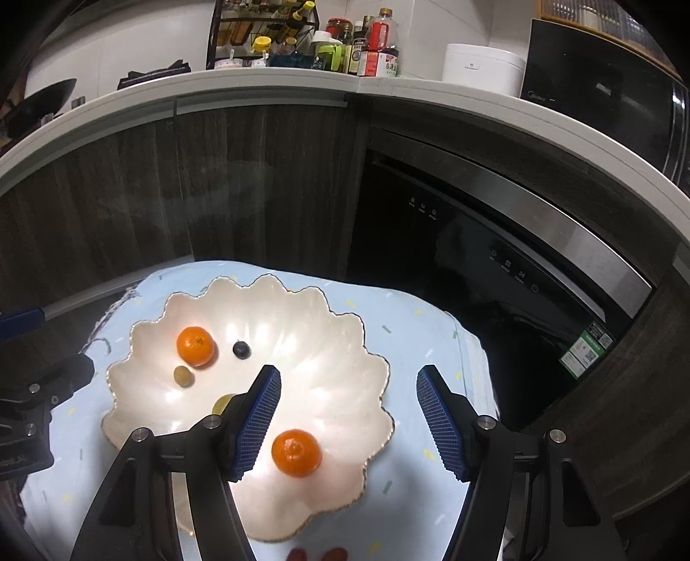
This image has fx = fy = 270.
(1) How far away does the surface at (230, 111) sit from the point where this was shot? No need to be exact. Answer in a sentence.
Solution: The surface at (230, 111) lies at roughly 37 cm from the camera.
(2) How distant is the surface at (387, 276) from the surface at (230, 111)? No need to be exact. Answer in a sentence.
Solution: The surface at (230, 111) and the surface at (387, 276) sit about 49 cm from each other.
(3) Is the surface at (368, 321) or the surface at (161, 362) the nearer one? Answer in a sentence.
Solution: Comparing the surface at (368, 321) with the surface at (161, 362), the nearer to the camera is the surface at (161, 362).
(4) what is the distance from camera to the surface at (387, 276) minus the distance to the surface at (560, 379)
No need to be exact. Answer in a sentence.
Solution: Behind the surface at (560, 379), at a greater camera distance, sits the surface at (387, 276), by 32 cm.
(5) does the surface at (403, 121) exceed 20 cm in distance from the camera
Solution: yep
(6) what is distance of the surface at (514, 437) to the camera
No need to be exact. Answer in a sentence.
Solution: The picture puts the surface at (514, 437) at a depth of 6 cm.
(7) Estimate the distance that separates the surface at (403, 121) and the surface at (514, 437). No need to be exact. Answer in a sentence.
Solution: distance from the surface at (403, 121) to the surface at (514, 437) is roughly 51 cm
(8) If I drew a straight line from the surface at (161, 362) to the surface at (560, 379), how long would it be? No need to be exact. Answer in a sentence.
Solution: As the crow flies, the surface at (161, 362) to the surface at (560, 379) is 53 cm.
